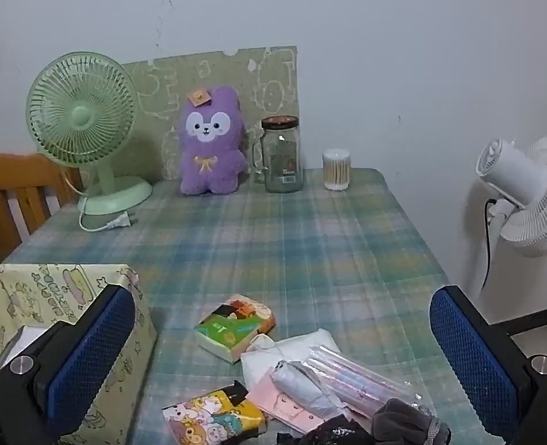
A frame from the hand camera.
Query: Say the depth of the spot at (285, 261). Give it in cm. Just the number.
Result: 48
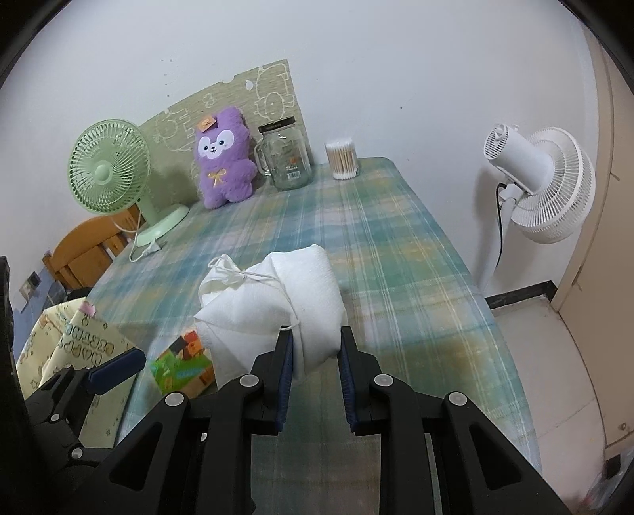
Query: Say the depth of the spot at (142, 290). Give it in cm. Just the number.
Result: 32
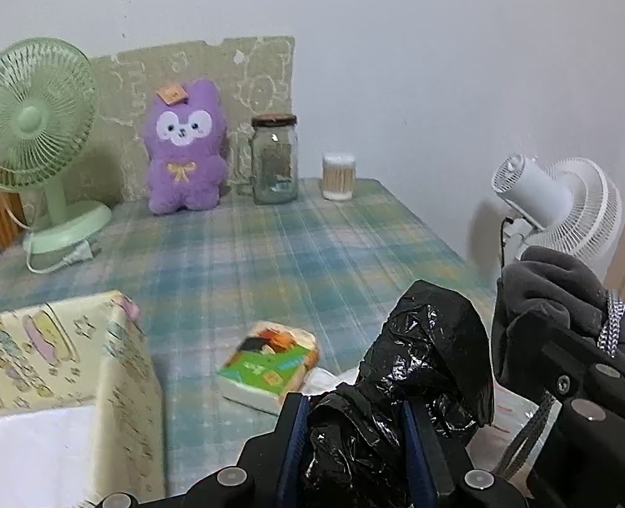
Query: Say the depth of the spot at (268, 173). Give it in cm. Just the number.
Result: 60
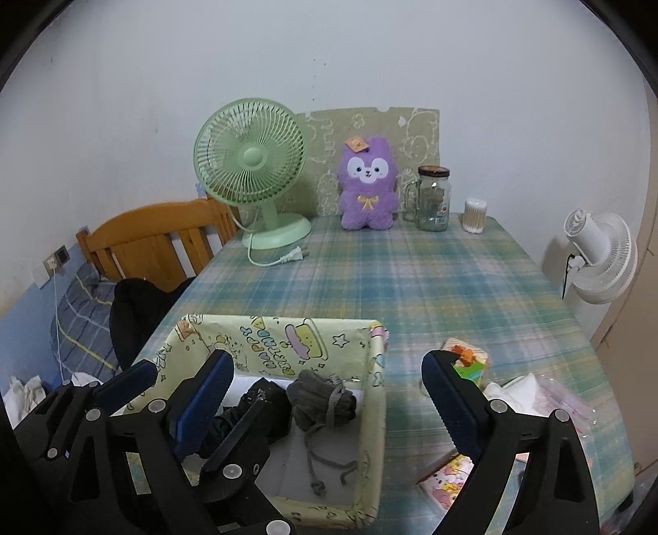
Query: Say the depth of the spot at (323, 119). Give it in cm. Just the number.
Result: 51
